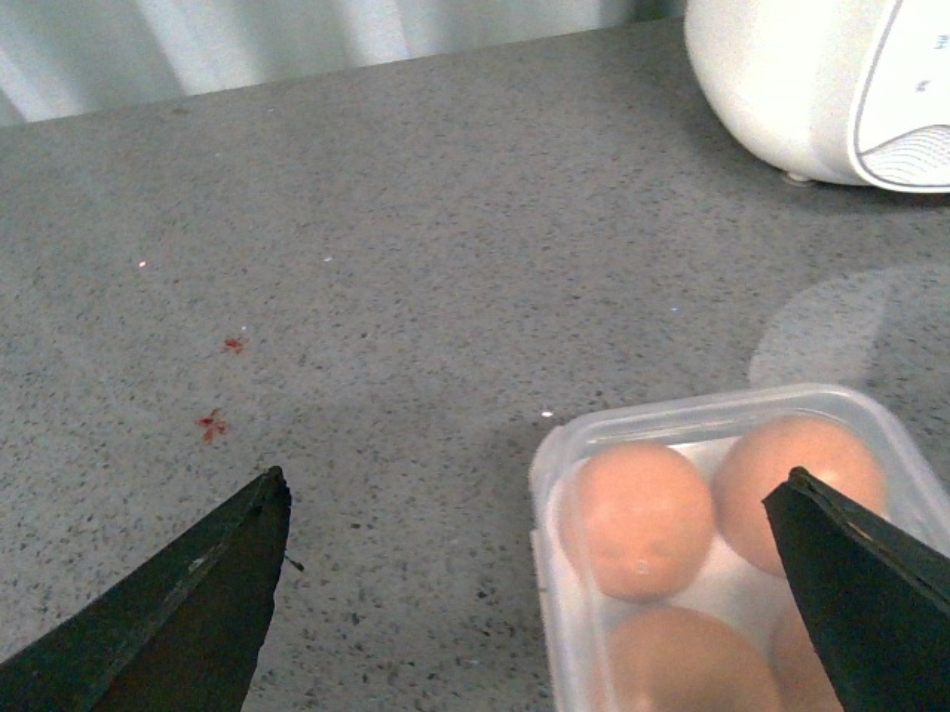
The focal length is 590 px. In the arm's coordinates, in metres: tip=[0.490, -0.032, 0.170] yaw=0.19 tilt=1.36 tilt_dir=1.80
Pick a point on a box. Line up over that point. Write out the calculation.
Box: at (912, 485)
Spot straight below the gripper: (550, 636)
Offset right in the image ≈ 0.089 m
Offset up in the image ≈ 0.024 m
Image right, in the arm's axes = (cos(yaw), sin(yaw)) = (cos(0.19), sin(0.19)) = (0.982, 0.189)
Image up, in the arm's axes = (-sin(yaw), cos(yaw)) = (-0.189, 0.982)
Move = offset right × image right + offset up × image up = 0.089 × (0.982, 0.189) + 0.024 × (-0.189, 0.982) = (0.083, 0.040) m
Goal = tip + move = (0.490, -0.032) + (0.083, 0.040) = (0.573, 0.008) m
Distance to move = √(0.083² + 0.040²) = 0.092 m
Lined up before the move (within 0.02 m)? 0.092 ≥ 0.02, so no
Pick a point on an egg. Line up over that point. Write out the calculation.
Egg: at (639, 522)
Spot straight below the gripper: (550, 636)
Offset right in the image ≈ 0.024 m
Offset up in the image ≈ 0.021 m
Image right, in the arm's axes = (cos(yaw), sin(yaw)) = (cos(0.19), sin(0.19)) = (0.982, 0.189)
Image up, in the arm's axes = (-sin(yaw), cos(yaw)) = (-0.189, 0.982)
Move = offset right × image right + offset up × image up = 0.024 × (0.982, 0.189) + 0.021 × (-0.189, 0.982) = (0.020, 0.025) m
Goal = tip + move = (0.490, -0.032) + (0.020, 0.025) = (0.510, -0.007) m
Distance to move = √(0.020² + 0.025²) = 0.032 m
Lined up before the move (within 0.02 m)? 0.032 ≥ 0.02, so no
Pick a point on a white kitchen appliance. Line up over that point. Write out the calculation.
White kitchen appliance: at (833, 88)
Spot straight below the gripper: (550, 636)
Offset right in the image ≈ 0.139 m
Offset up in the image ≈ 0.198 m
Image right, in the arm's axes = (cos(yaw), sin(yaw)) = (cos(0.19), sin(0.19)) = (0.982, 0.189)
Image up, in the arm's axes = (-sin(yaw), cos(yaw)) = (-0.189, 0.982)
Move = offset right × image right + offset up × image up = 0.139 × (0.982, 0.189) + 0.198 × (-0.189, 0.982) = (0.099, 0.221) m
Goal = tip + move = (0.490, -0.032) + (0.099, 0.221) = (0.589, 0.189) m
Distance to move = √(0.099² + 0.221²) = 0.242 m
Lined up before the move (within 0.02 m)? 0.242 ≥ 0.02, so no
